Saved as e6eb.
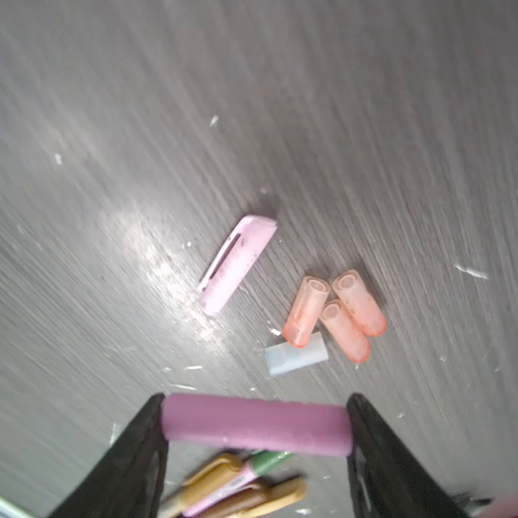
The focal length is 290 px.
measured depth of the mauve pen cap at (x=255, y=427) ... 8.4 cm
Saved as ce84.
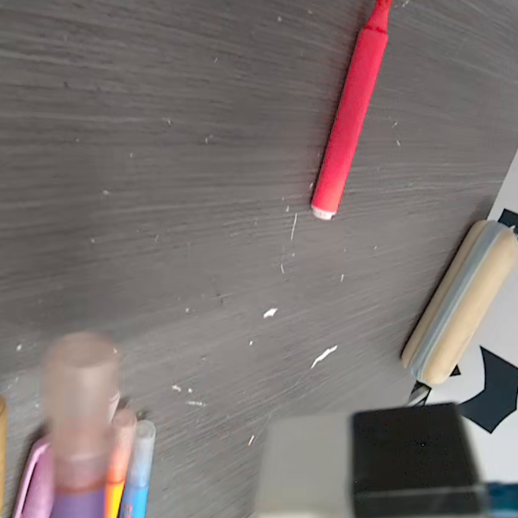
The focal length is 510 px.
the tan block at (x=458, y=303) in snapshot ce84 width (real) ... 5.6 cm
